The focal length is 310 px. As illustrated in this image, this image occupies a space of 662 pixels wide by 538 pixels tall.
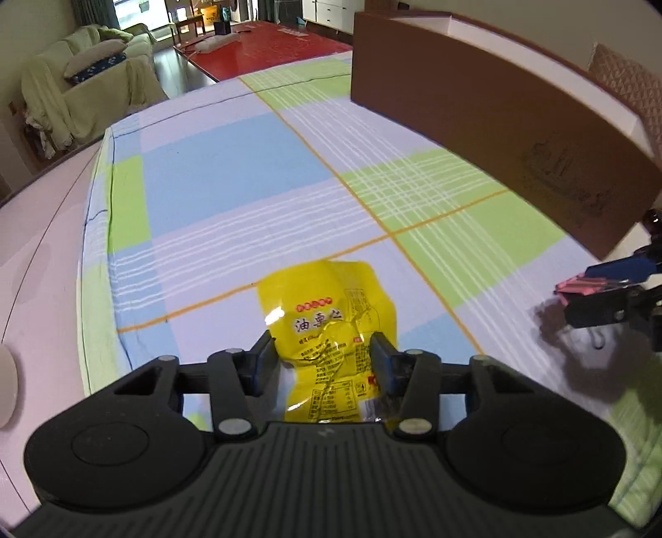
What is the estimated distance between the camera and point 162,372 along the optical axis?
7.8cm

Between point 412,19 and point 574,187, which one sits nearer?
point 574,187

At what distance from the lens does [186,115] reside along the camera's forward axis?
0.34 metres

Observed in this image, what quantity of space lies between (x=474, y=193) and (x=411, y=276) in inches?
4.60

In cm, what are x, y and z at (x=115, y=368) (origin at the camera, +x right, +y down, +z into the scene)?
(-14.3, 7.1, 16.5)

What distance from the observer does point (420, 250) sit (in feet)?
0.72

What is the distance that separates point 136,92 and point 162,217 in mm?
1769

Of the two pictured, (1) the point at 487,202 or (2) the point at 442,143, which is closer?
(1) the point at 487,202

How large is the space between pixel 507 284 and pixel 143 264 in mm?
279

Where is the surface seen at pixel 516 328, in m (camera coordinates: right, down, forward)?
(0.133, 0.045, 0.182)

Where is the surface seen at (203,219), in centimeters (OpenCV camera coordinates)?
(-10.0, -3.7, 23.7)

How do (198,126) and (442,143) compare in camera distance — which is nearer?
(442,143)

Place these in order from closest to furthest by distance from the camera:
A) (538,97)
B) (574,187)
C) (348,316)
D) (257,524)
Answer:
(257,524) < (348,316) < (538,97) < (574,187)

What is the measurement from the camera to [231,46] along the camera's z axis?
2.618 feet

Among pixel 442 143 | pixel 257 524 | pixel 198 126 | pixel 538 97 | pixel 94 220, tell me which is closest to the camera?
pixel 257 524

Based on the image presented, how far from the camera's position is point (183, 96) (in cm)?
38.2

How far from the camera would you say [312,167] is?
0.887 feet

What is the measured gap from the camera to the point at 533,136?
0.675 feet

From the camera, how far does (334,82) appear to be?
1.261 ft

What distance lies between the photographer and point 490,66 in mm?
195

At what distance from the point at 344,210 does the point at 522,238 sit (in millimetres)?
157

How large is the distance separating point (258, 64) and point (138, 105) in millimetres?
1289

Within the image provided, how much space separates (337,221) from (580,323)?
7.27 inches
